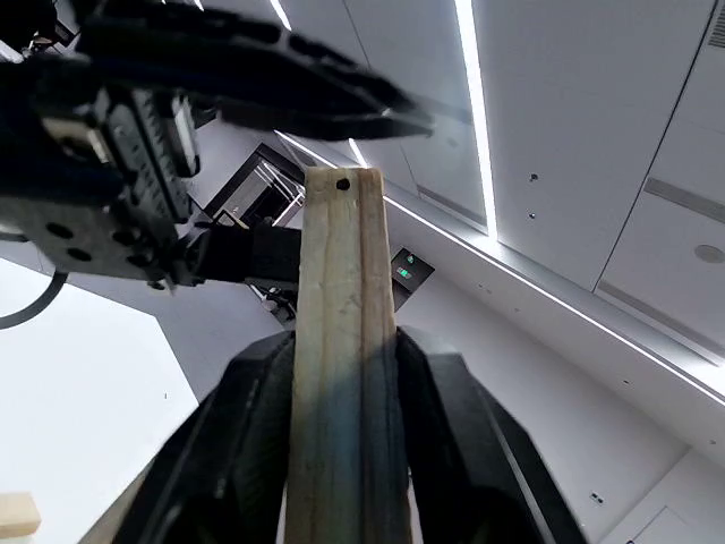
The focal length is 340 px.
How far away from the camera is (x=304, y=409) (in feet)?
0.277

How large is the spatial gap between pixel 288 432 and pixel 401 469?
2.8 cm

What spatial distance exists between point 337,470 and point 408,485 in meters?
0.016

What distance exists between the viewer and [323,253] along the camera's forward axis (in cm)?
11.2

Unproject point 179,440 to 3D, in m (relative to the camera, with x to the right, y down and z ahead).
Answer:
(-0.032, 0.025, 0.061)

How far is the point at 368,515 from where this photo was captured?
0.245ft

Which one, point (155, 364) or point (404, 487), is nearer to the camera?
point (404, 487)

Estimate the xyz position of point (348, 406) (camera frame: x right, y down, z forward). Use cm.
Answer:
(-0.2, 2.6, 8.5)

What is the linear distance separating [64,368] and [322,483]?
58.4 cm

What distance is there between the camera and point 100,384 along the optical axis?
0.513 meters

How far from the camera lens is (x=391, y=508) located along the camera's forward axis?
75mm

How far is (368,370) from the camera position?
91 millimetres

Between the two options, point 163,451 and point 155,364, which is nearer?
point 163,451

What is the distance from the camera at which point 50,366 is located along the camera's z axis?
0.475 meters

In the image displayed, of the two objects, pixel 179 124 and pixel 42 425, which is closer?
pixel 179 124

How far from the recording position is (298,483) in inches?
3.08

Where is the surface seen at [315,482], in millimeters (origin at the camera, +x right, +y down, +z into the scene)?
(-9, 41, 78)

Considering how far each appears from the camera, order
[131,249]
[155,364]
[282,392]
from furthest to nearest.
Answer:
1. [155,364]
2. [131,249]
3. [282,392]

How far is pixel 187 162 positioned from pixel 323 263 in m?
0.074

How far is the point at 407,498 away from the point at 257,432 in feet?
0.122

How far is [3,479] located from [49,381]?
0.163 meters

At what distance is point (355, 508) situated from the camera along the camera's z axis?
0.247ft

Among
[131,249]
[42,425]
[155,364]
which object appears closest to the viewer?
[131,249]
